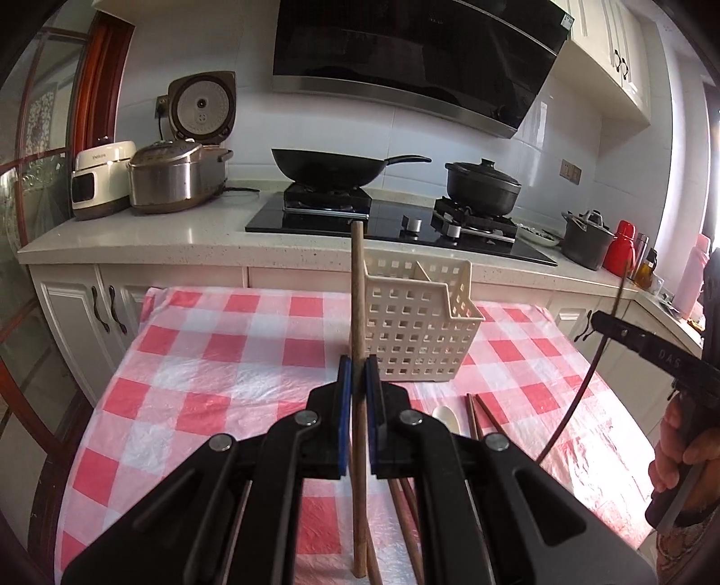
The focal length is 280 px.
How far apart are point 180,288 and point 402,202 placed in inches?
32.30

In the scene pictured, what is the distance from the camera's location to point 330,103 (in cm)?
80.3

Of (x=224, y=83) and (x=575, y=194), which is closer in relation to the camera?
(x=224, y=83)

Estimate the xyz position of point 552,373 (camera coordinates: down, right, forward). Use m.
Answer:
(0.133, 0.333, 0.380)

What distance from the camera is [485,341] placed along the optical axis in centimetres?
44.7

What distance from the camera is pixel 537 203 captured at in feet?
3.598

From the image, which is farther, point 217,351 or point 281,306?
point 281,306

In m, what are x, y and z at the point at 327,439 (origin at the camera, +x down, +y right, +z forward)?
(0.043, -0.009, 0.075)

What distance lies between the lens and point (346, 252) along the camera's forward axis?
1.517 feet

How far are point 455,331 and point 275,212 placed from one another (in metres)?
0.494

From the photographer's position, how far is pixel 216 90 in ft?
2.012

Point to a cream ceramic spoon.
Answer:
(446, 416)

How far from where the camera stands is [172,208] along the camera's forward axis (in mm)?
568

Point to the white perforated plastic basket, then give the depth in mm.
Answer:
[419,324], 296 mm

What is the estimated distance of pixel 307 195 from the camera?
0.624 m

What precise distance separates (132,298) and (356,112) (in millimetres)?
900

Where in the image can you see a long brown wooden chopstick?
(358, 297)

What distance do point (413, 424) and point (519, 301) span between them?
641 mm

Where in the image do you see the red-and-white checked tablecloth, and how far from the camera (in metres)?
(216, 360), 0.324 metres

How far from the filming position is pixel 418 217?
30.64 inches

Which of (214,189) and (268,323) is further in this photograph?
(214,189)
